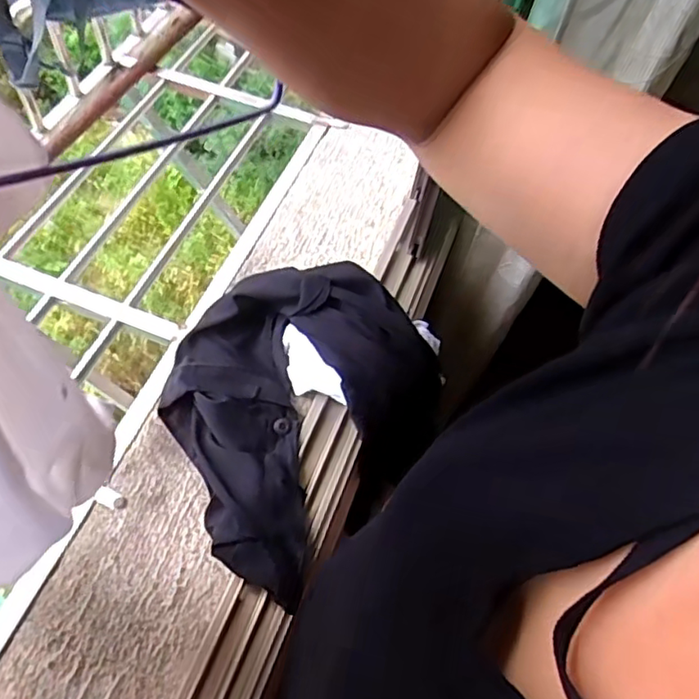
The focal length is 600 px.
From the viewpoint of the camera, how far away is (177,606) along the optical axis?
0.646 metres

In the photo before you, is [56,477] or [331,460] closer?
[56,477]

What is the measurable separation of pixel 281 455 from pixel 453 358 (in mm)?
417

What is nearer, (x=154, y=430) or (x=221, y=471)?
(x=221, y=471)

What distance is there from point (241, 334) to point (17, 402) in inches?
19.47

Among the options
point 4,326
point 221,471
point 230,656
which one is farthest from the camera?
point 221,471

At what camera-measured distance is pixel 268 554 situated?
61.3 centimetres

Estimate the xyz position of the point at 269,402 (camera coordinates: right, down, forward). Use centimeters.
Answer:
(-9.9, 6.6, 74.8)

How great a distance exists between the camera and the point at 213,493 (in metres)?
0.666

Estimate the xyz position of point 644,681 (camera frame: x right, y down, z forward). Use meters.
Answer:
(0.087, 0.098, 0.177)

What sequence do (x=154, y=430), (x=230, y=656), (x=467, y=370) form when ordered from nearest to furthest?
(x=230, y=656)
(x=154, y=430)
(x=467, y=370)

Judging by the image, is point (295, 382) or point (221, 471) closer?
point (221, 471)

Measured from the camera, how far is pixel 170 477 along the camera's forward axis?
0.717 meters

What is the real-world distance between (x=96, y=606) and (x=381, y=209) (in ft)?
2.196

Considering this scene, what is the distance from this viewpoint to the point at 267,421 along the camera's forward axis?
0.728 m

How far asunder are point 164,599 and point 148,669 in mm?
67

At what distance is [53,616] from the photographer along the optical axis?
2.085 feet

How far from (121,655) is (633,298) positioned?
614mm

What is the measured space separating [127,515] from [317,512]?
0.222 meters

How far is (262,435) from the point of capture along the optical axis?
718mm

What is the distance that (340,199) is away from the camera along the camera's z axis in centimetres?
96.5

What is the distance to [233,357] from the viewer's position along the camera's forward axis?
0.776 m

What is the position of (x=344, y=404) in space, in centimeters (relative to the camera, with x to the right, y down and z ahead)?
(-0.6, 6.7, 73.1)
